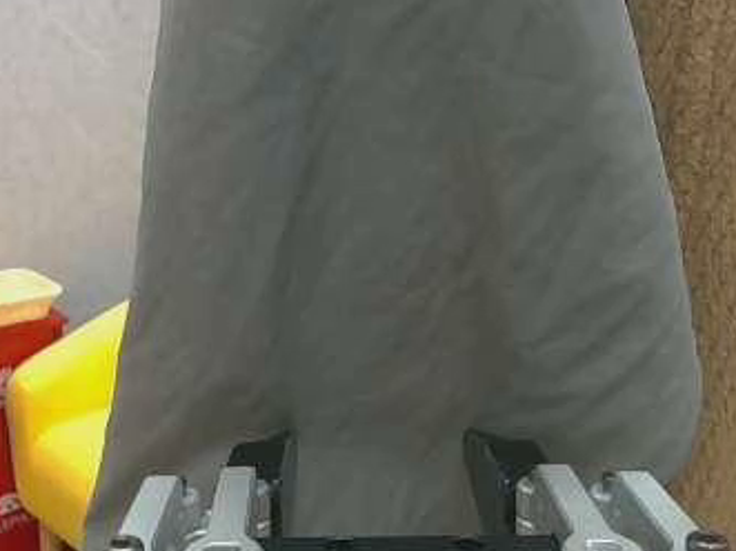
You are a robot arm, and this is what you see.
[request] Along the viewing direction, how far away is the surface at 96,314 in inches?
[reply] 79 in
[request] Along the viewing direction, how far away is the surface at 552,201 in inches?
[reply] 8 in
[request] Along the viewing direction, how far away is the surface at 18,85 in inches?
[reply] 71 in
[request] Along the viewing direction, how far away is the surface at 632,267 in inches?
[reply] 8 in
